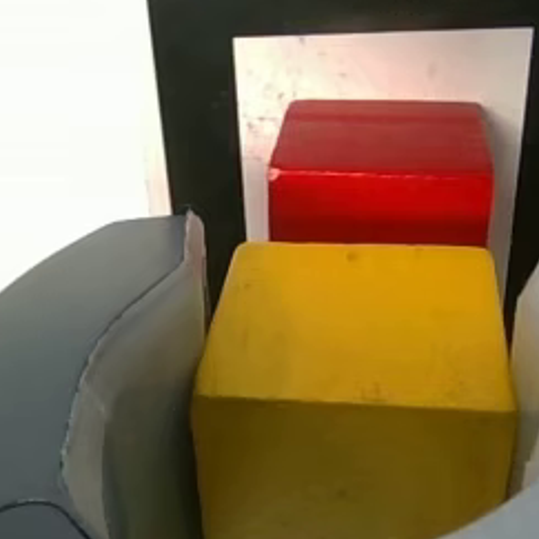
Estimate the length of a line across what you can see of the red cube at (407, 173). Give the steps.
Actual size ~ 3.9 cm
Edge pixels: (269, 173), (493, 173)
Apparent size = 493 - 269 = 224 px
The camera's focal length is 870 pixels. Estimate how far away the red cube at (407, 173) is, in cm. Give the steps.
Distance from the camera = focal length * actual size / apparent size = 870 * 3.9 / 224 = 15.1 cm
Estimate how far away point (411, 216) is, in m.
0.156
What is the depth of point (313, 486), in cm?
11.5
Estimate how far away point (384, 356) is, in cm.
11.4
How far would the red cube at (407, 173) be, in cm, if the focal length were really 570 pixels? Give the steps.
Distance from the camera = focal length * actual size / apparent size = 570 * 3.9 / 224 = 9.9 cm
